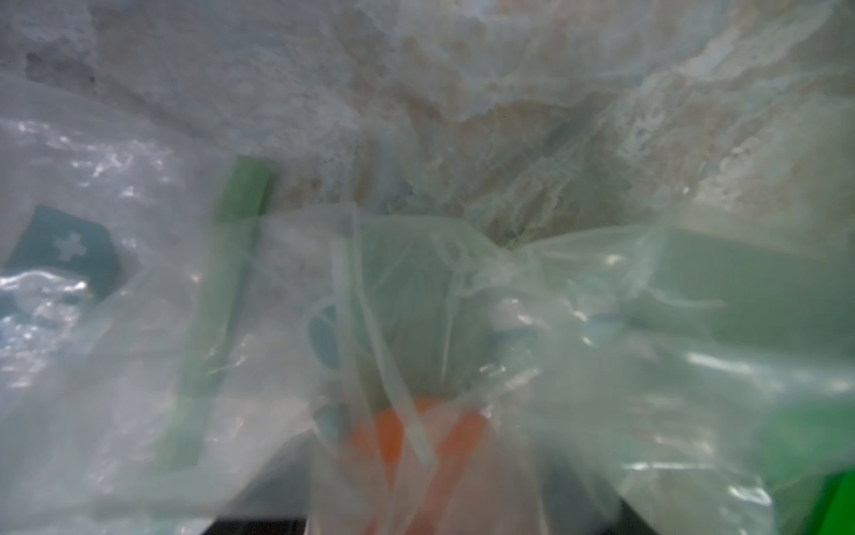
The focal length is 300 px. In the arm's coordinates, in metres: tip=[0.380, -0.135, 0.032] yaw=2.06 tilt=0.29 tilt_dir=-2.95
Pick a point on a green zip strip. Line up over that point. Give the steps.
Green zip strip: at (242, 201)
Spot straight below the gripper: (418, 404)
Offset right in the image ≈ -0.056 m
Offset up in the image ≈ 0.071 m
Image right, in the arm's axes = (cos(yaw), sin(yaw)) = (cos(2.06), sin(2.06)) = (-0.470, 0.883)
Image up, in the arm's axes = (-sin(yaw), cos(yaw)) = (-0.883, -0.470)
Move = offset right * image right + offset up * image up = -0.056 * (-0.470, 0.883) + 0.071 * (-0.883, -0.470) = (-0.036, -0.083) m
New position = tip + move = (0.380, -0.135) + (-0.036, -0.083) = (0.344, -0.218) m
Distance to move = sqrt((-0.036)^2 + (-0.083)^2) = 0.090 m
Lined up already (within 0.02 m)? 0.090 >= 0.02, so no
